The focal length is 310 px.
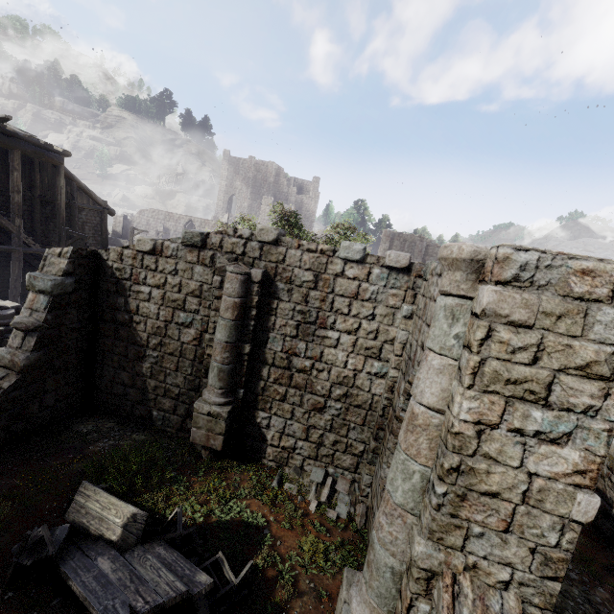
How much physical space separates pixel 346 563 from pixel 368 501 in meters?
1.73

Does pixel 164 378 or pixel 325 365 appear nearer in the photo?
pixel 325 365

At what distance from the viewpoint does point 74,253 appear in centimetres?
852

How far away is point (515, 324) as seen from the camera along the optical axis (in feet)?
8.89

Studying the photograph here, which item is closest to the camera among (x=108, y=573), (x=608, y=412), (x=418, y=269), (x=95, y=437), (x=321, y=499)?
(x=608, y=412)

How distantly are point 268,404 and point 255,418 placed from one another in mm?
621

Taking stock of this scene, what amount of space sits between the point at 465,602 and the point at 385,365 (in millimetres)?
5245

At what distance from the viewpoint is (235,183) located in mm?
62812

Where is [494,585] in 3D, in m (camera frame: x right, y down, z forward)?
(1.86, 2.77, 3.05)

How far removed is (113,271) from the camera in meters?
9.23

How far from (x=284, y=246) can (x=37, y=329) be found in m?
6.78

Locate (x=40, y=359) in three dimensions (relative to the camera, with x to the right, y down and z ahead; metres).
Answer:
(-7.09, 1.39, 8.17)

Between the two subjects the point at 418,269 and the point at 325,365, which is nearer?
the point at 418,269

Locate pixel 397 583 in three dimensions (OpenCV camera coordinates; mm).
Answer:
(1047, 3198, 3547)

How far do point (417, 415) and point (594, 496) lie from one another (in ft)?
5.19

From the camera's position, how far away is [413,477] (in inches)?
135

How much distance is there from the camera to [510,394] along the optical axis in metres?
2.81

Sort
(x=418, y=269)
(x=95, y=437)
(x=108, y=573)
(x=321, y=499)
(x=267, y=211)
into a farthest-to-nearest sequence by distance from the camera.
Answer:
(x=267, y=211) > (x=95, y=437) > (x=321, y=499) > (x=418, y=269) > (x=108, y=573)

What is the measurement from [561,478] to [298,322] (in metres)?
6.21

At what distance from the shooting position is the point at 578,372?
2684 mm

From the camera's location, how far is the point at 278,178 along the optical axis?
208ft

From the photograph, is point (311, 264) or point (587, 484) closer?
point (587, 484)

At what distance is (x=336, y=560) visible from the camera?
652cm
